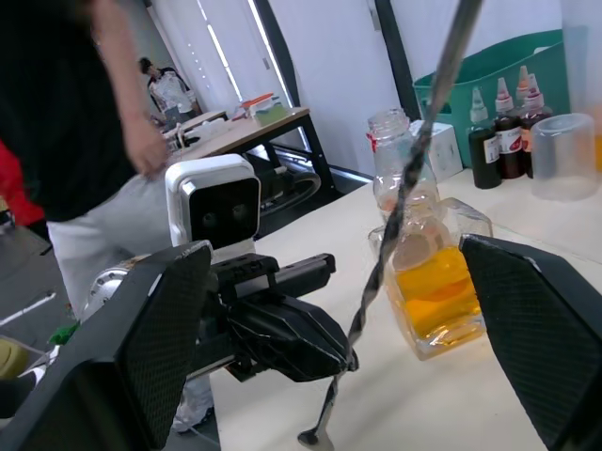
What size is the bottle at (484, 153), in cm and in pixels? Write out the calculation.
Physical size ≈ 13.8 cm
Opposite edges: (479, 91), (487, 188)
Size in pixels = √((487 − 479)² + (188 − 91)²) = 97 px
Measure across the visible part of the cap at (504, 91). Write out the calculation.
Physical size ≈ 4.3 cm
Opposite edges: (504, 79), (504, 111)
Size in pixels = 111 − 79 = 32 px
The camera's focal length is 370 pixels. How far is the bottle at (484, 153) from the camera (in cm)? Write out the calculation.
Distance from the camera = focal length × physical size ÷ size in pixels = 370 × 13.8 ÷ 97 = 52.6 cm
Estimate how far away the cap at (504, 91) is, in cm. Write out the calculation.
Distance from the camera = focal length × physical size ÷ size in pixels = 370 × 4.3 ÷ 32 = 49.7 cm
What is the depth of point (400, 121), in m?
0.34
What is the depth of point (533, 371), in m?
0.07
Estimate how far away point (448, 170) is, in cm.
61.1
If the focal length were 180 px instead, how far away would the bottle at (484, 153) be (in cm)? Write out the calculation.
Distance from the camera = focal length × physical size ÷ size in pixels = 180 × 13.8 ÷ 97 = 25.6 cm
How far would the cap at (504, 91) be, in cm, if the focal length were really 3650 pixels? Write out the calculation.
Distance from the camera = focal length × physical size ÷ size in pixels = 3650 × 4.3 ÷ 32 = 490.5 cm
